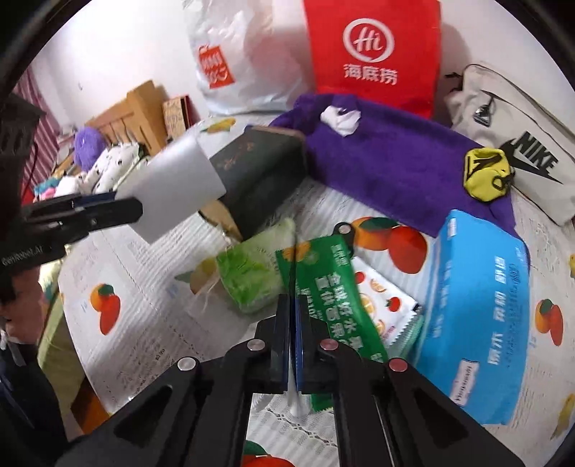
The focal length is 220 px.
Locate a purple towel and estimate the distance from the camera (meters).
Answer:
(395,162), 0.260 meters

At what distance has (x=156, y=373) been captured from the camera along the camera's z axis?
0.150m

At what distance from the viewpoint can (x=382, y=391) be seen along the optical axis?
61 mm

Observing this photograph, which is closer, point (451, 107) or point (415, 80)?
point (415, 80)

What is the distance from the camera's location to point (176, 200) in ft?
0.475

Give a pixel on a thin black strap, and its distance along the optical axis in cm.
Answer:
[293,266], 16.3 cm

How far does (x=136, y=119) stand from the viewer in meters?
0.701

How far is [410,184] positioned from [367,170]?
7.3 cm

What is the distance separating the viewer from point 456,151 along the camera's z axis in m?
0.258

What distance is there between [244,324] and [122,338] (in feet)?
0.487

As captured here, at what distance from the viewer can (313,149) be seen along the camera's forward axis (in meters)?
0.232

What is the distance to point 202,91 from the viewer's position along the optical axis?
39.1 cm

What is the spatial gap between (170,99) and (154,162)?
84.5 centimetres

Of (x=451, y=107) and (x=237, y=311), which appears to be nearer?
(x=237, y=311)

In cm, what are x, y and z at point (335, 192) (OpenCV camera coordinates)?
(5.0, -6.0, 24.5)

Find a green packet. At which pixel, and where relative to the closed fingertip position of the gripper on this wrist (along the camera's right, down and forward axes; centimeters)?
[331,287], offset (2.6, -0.6, 2.2)

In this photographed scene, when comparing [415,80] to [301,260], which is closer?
[301,260]

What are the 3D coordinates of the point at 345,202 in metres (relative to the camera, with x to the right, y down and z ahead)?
(0.059, -0.047, 0.234)

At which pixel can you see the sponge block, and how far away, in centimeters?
(173,194), 14.0 centimeters

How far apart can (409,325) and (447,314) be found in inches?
1.33

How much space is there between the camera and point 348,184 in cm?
22.9

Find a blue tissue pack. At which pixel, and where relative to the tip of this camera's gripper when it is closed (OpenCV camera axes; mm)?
(474, 309), offset (112, 4, -32)
